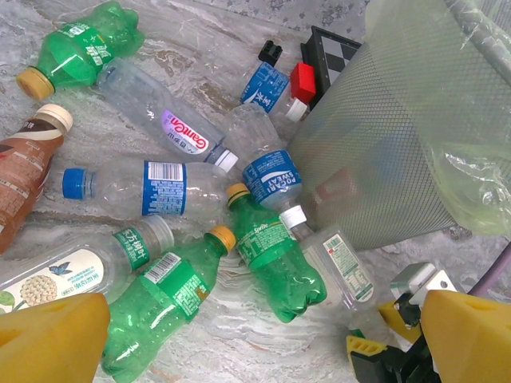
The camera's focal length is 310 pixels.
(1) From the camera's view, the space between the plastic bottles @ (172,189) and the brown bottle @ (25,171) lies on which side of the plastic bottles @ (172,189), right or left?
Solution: left
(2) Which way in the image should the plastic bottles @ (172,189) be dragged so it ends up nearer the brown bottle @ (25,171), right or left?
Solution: left
